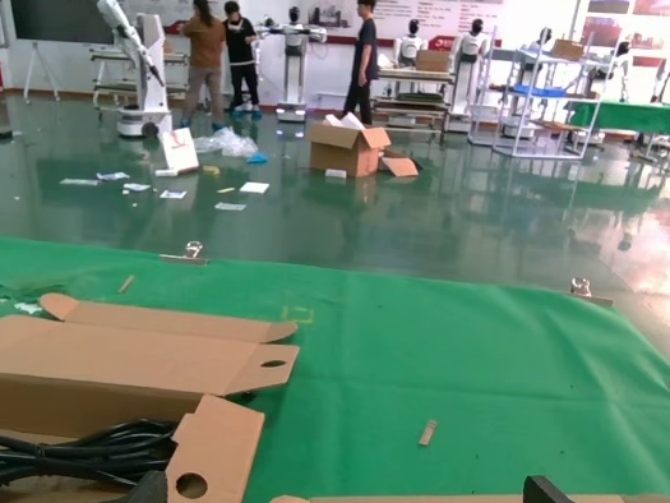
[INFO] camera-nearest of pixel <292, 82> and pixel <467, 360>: pixel <467, 360>
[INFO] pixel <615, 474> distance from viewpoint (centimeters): 41.4
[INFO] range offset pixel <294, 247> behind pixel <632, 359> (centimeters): 224.4
